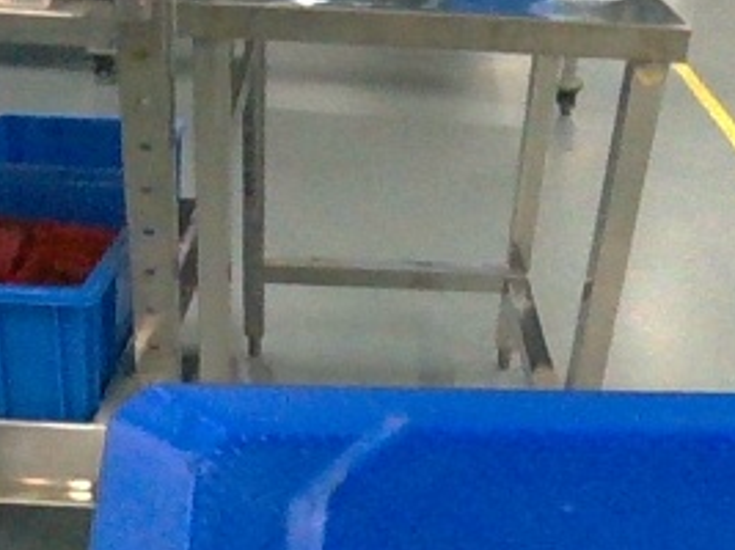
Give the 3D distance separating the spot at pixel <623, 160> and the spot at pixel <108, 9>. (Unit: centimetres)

Estimated: 58.0 centimetres.

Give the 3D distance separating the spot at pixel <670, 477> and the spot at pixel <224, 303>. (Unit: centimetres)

Estimated: 131.6 centimetres.

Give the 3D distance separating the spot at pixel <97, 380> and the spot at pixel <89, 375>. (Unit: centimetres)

Estimated: 3.5 centimetres.

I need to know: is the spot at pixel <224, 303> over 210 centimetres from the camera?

No.

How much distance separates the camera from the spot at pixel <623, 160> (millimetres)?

Its depth is about 1273 millimetres.

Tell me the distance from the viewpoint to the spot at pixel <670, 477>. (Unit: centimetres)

The camera is 6.6 centimetres from the spot at pixel <670, 477>.

